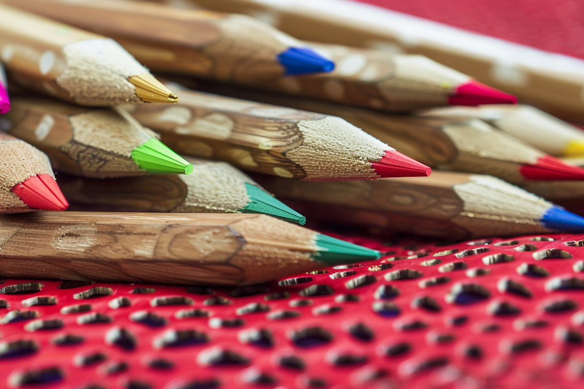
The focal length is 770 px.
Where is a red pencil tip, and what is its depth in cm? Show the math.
Pixel: (479, 96)
Edges: (449, 96), (517, 98)
Span in pixels = √((517 − 449)² + (98 − 96)²) = 68 px
Physical span ≈ 1.1 cm
Depth = focal length × physical span / span in pixels = 770 × 1.1 / 68 = 12.5 cm
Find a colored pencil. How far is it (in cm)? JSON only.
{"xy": [440, 141], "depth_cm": 12.8}
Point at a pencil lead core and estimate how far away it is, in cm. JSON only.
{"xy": [554, 170], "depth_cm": 12.1}
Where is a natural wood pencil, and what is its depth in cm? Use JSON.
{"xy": [431, 205], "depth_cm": 12.1}
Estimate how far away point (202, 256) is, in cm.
10.0
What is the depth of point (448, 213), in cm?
11.9
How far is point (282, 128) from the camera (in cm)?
11.5
